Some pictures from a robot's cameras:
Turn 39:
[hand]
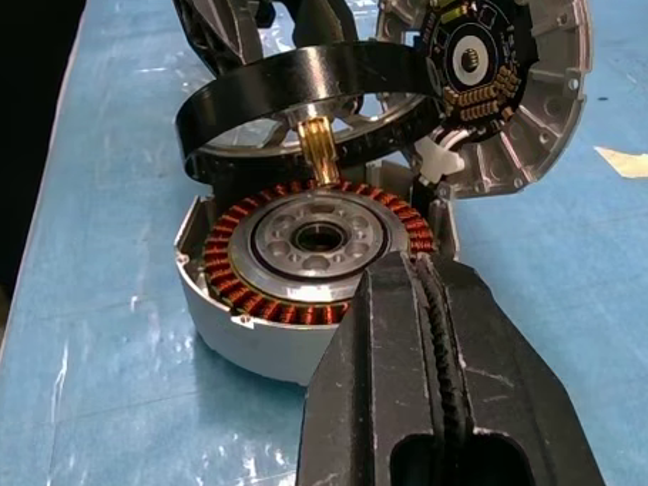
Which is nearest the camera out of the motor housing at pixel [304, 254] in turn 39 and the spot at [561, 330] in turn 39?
motor housing at pixel [304, 254] in turn 39

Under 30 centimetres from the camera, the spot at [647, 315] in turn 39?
yes

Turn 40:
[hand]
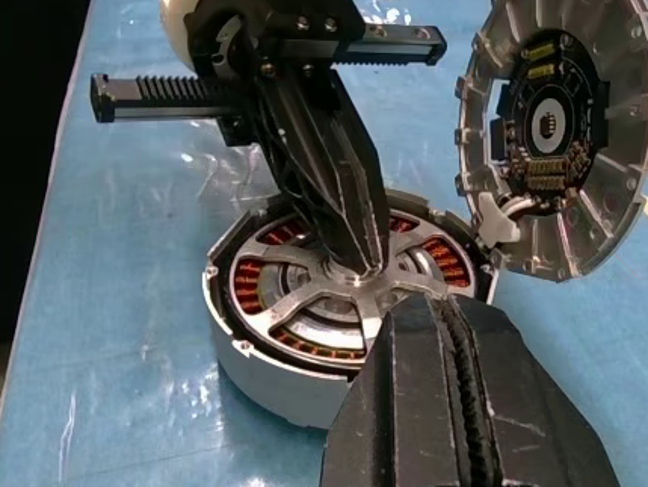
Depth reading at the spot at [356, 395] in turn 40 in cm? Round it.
7

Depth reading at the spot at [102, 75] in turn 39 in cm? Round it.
34

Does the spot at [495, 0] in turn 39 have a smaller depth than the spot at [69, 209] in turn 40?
yes

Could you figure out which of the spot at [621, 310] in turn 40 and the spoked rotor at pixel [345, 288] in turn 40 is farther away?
spot at [621, 310] in turn 40

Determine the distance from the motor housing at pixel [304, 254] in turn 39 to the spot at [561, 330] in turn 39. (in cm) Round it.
10

